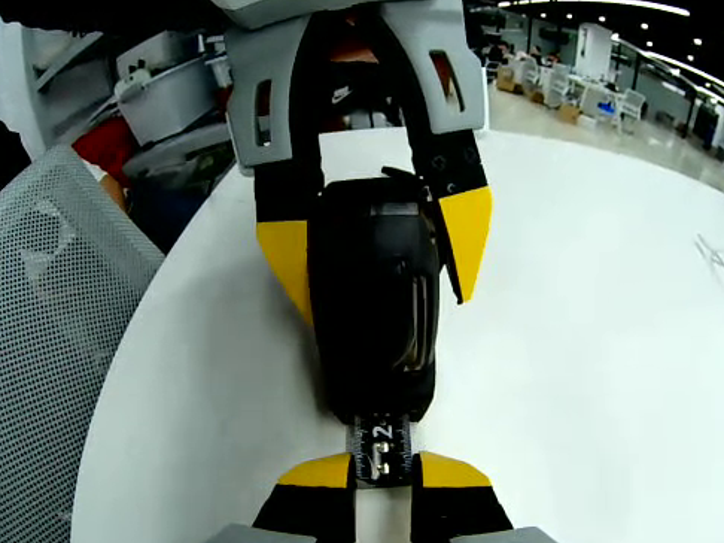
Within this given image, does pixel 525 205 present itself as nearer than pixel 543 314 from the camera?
No

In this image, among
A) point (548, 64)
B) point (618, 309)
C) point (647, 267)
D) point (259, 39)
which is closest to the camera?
point (259, 39)

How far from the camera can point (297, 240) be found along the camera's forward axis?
121 millimetres

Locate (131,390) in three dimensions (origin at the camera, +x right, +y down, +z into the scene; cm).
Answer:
(-14.6, 6.9, 14.8)

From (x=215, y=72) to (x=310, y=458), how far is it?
4.201 feet

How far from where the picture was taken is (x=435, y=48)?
0.294 feet

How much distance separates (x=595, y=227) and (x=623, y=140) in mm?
3975

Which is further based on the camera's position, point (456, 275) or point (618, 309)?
point (618, 309)

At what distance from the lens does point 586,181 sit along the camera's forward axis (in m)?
0.281

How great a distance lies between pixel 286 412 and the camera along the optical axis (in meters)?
0.138

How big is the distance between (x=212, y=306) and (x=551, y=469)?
21.7 centimetres

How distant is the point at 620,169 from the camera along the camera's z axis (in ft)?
1.044

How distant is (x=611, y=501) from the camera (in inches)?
3.09

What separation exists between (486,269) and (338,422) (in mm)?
131

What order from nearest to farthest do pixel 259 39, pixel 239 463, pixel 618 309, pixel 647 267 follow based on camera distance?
pixel 259 39
pixel 239 463
pixel 618 309
pixel 647 267

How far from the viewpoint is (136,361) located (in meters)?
0.164

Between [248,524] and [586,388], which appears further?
[586,388]

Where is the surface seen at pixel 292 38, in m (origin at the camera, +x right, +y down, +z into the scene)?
(-0.028, -0.089, 0.094)

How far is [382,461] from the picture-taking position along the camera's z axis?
10.6 cm

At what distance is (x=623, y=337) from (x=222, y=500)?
0.235 m

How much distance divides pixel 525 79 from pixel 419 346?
4.773 meters

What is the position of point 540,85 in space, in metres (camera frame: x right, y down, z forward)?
(2.325, -2.589, 3.238)

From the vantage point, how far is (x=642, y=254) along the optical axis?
189 mm
